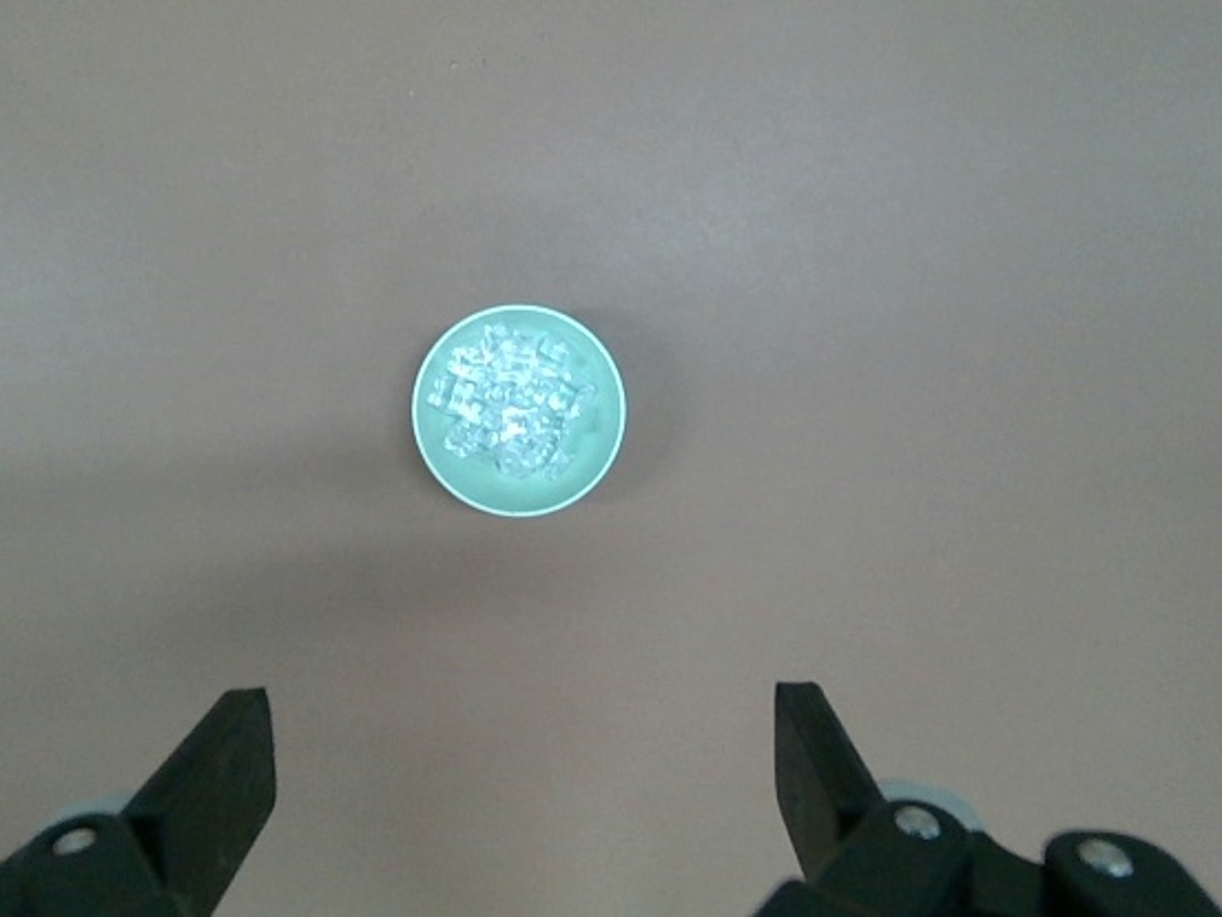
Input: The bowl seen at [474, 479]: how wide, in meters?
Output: 0.136
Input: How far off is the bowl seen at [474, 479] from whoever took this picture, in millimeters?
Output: 566
